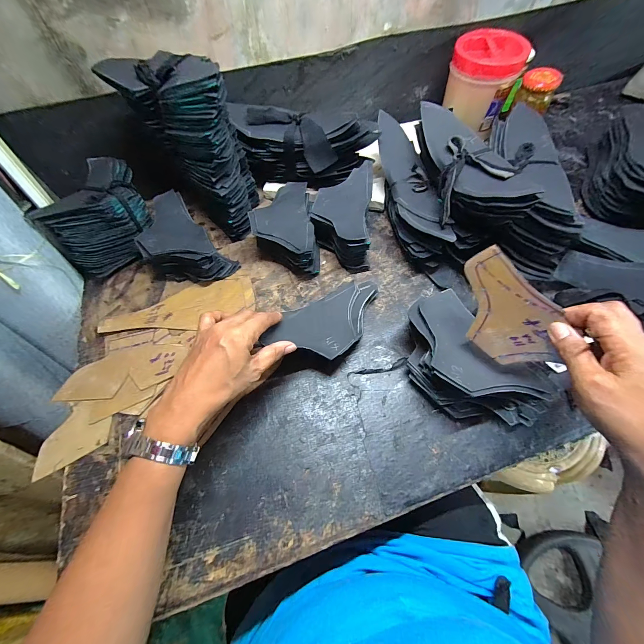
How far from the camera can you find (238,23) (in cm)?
44.6

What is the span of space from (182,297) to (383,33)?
1.881 ft

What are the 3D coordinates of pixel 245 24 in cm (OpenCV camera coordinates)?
(-11.9, -46.1, 45.0)

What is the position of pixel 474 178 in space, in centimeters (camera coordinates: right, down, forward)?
(19.3, -18.2, 36.8)

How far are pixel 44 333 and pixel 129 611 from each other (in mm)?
417

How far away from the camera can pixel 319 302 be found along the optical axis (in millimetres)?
391

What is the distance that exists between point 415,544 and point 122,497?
0.306 meters

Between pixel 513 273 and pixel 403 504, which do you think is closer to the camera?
pixel 513 273

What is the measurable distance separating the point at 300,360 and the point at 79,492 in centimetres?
28.0

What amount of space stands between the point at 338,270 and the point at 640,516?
39.2cm

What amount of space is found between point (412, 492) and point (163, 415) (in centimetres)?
25.6

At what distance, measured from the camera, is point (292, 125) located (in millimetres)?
452

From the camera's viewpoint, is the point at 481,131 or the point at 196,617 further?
the point at 196,617

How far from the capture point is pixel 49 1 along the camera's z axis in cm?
37.7

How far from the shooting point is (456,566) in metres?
0.314

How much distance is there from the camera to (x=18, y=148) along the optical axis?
48.3 cm

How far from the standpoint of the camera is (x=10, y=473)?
42.4cm

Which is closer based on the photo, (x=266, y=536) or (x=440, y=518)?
(x=266, y=536)

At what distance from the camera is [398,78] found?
564mm

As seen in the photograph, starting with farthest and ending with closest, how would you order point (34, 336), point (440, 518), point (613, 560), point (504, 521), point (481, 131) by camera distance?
point (504, 521), point (481, 131), point (34, 336), point (440, 518), point (613, 560)

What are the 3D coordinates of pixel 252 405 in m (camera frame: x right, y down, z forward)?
(-0.086, 0.104, 0.359)

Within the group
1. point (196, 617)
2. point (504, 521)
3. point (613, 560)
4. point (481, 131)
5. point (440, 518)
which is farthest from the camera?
point (504, 521)

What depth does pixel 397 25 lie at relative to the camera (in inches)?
19.90
